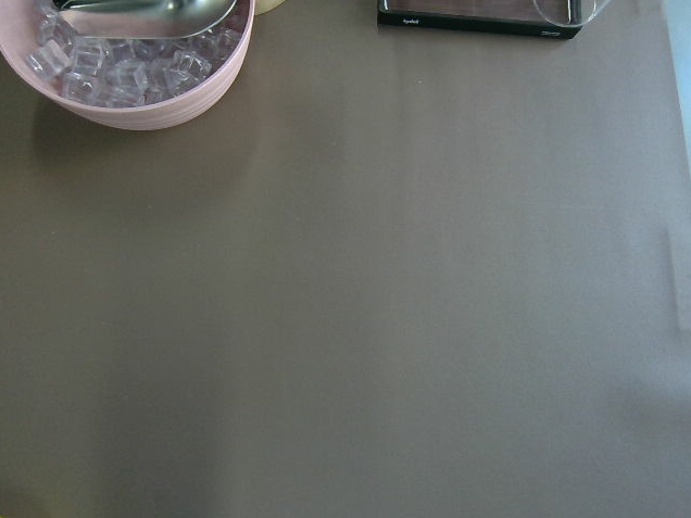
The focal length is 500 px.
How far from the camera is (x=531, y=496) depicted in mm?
413

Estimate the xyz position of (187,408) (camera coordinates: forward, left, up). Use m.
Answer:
(0.409, 0.128, -0.122)

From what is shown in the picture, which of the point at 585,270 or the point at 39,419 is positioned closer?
the point at 39,419

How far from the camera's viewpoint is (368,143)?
475mm

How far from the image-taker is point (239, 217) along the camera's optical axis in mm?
449

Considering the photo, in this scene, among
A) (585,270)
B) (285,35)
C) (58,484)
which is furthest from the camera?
(285,35)

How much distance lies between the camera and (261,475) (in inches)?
15.80

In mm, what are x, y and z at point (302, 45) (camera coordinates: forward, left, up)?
(493, 42, 211)

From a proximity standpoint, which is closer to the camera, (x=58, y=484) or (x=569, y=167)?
(x=58, y=484)

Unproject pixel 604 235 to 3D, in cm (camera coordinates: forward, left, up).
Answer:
(47.2, -24.4, 2.2)

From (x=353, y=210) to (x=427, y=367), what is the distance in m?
0.154

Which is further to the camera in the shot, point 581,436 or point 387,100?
point 387,100

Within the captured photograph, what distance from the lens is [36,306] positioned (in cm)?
41.8

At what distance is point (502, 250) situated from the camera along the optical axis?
0.460 metres

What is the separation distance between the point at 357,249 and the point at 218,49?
204mm

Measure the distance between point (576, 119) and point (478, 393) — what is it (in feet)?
0.942

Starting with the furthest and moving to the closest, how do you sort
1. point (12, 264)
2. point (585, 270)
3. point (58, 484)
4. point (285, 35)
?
point (285, 35)
point (585, 270)
point (12, 264)
point (58, 484)

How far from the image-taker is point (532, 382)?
43.5 centimetres

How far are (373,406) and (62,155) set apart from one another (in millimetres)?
352

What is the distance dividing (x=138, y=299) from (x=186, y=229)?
0.071 m

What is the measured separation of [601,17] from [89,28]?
1.634 feet

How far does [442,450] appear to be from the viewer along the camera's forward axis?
41.6cm

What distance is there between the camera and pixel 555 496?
0.414m
